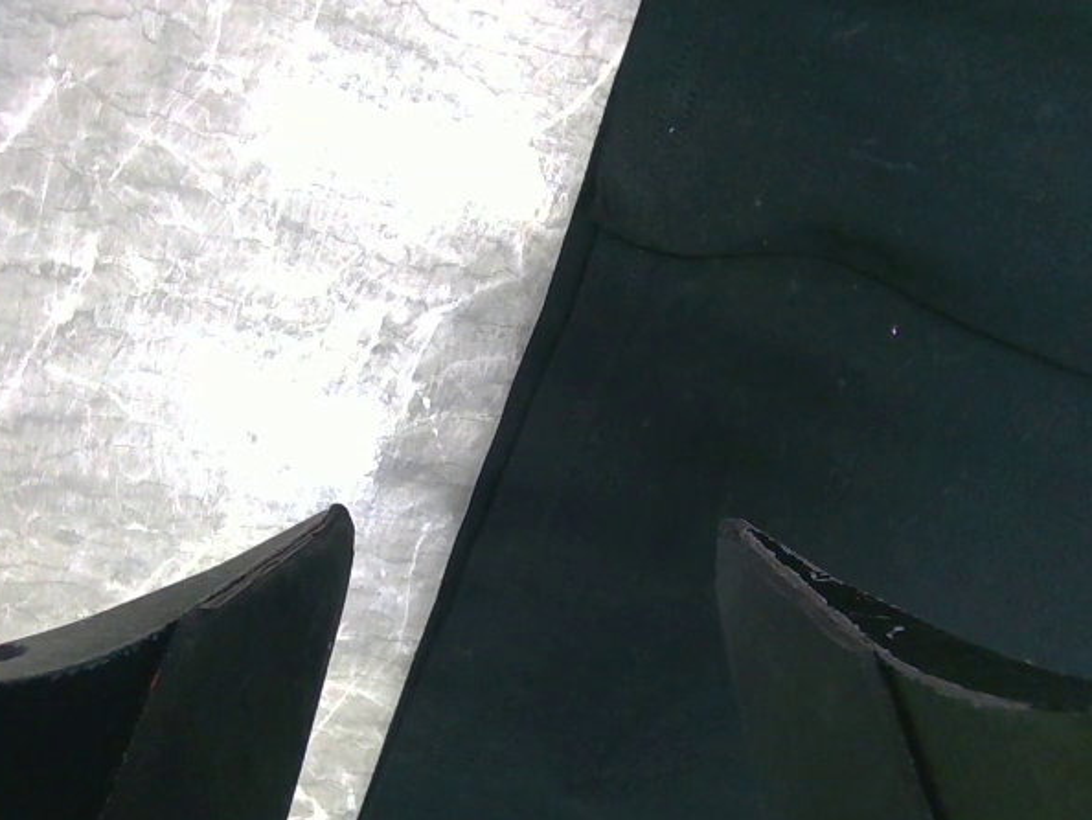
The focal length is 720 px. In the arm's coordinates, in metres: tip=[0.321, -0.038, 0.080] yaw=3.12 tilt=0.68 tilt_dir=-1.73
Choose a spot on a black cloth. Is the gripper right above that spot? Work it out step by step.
Black cloth: at (846, 320)
Spot straight below the gripper: (517, 457)
Offset right in the image ≈ 0.097 m
Offset up in the image ≈ 0.041 m
Image right, in the arm's axes = (cos(yaw), sin(yaw)) = (cos(3.12), sin(3.12)) = (-1.000, 0.022)
Image up, in the arm's axes = (-sin(yaw), cos(yaw)) = (-0.022, -1.000)
Move = offset right * image right + offset up * image up = 0.097 * (-1.000, 0.022) + 0.041 * (-0.022, -1.000) = (-0.098, -0.039) m
New position = tip + move = (0.321, -0.038) + (-0.098, -0.039) = (0.223, -0.077) m
Length of the move = sqrt((-0.098)^2 + (-0.039)^2) = 0.105 m
Lined up (within 0.02 m)? 0.105 >= 0.02, so no
